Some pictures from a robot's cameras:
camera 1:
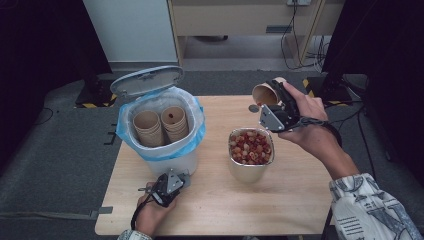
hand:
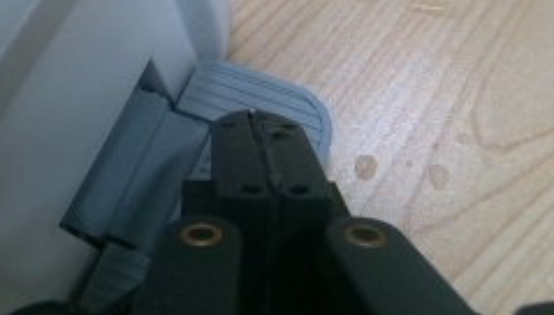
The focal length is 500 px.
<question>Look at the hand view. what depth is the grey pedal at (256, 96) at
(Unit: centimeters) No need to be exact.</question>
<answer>Roughly 11 cm</answer>
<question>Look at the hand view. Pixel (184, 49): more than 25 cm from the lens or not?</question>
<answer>Nope</answer>
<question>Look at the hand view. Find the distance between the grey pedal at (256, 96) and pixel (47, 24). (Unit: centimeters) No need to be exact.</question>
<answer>Roughly 5 cm</answer>
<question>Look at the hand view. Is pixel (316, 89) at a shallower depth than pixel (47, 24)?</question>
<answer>Nope</answer>
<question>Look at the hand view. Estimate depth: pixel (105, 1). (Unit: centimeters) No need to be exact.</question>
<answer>Roughly 8 cm</answer>
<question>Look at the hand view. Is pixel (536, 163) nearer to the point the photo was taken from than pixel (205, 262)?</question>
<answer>Nope</answer>
